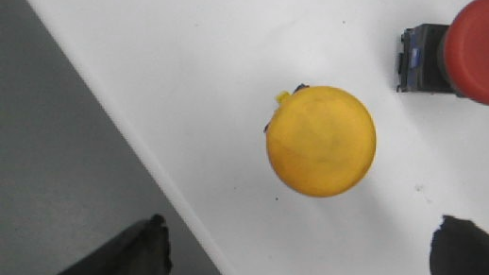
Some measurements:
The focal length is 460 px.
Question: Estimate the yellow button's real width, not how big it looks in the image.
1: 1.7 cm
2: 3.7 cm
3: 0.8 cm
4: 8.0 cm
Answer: 2: 3.7 cm

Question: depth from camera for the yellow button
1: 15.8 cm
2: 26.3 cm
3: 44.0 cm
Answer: 1: 15.8 cm

